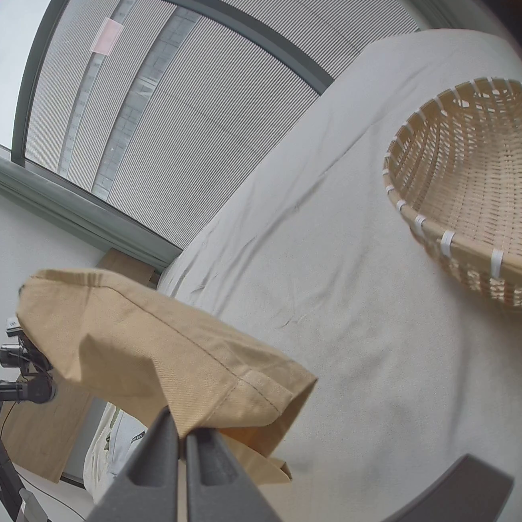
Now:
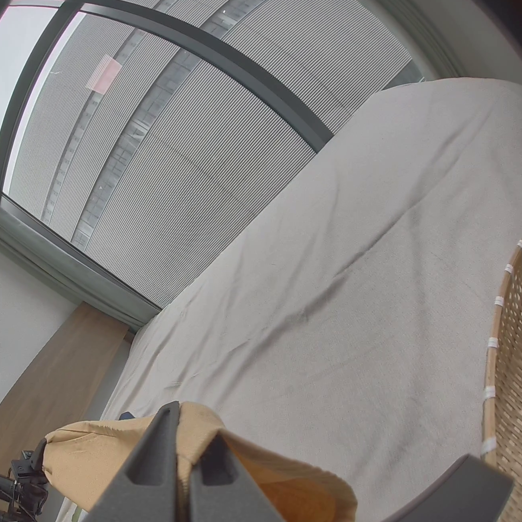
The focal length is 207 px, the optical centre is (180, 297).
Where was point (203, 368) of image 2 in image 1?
[223, 268]
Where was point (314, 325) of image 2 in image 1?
[303, 210]
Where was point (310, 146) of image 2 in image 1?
[314, 90]
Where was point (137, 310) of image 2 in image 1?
[162, 250]
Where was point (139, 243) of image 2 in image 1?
[159, 189]
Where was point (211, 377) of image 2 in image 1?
[229, 270]
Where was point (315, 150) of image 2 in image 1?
[318, 93]
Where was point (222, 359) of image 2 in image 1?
[237, 255]
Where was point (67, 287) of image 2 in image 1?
[95, 236]
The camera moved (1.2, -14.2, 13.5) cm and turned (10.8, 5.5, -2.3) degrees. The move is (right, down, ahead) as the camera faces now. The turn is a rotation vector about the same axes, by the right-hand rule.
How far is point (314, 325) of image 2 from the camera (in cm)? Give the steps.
Same point in image 1: (303, 210)
Lens distortion: too large to triangulate
Depth by eye ~ 29.2 cm
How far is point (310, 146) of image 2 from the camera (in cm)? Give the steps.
Same point in image 1: (314, 90)
Lens distortion: too large to triangulate
Depth by eye ~ 77.9 cm
